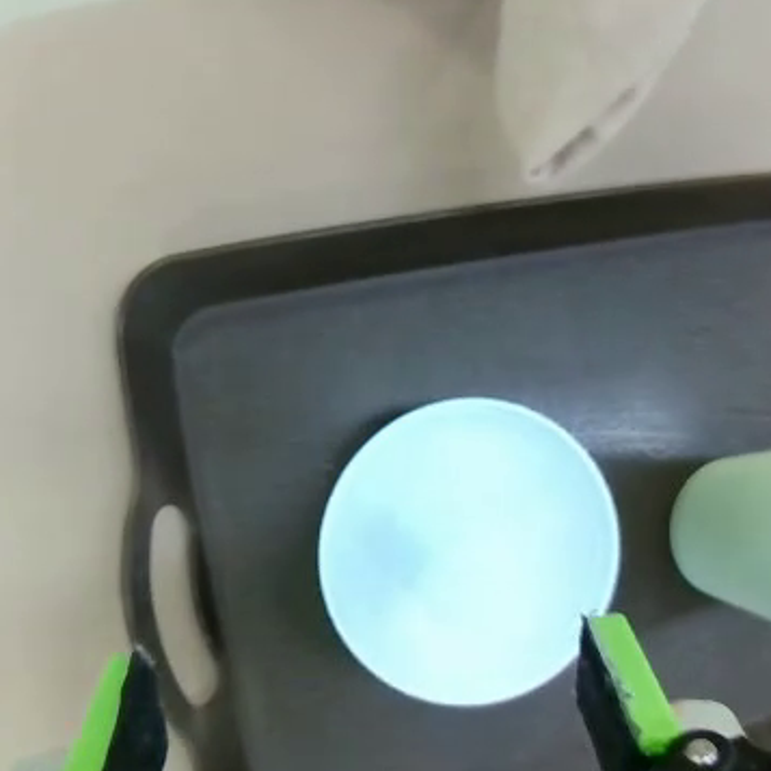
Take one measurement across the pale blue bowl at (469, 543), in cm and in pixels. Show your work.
Physical span ≈ 12.8 cm
Edge pixels: (382, 681), (551, 422)
Span in the image = √((551 - 382)² + (681 - 422)²) = 309 px
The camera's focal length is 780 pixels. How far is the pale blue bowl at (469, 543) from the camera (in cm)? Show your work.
Distance = focal length × physical span / span in the image = 780 × 12.8 / 309 = 32.3 cm
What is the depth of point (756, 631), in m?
0.357
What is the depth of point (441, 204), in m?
0.355
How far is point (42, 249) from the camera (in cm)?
32.8
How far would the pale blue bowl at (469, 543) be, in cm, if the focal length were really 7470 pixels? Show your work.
Distance = focal length × physical span / span in the image = 7470 × 12.8 / 309 = 309.4 cm
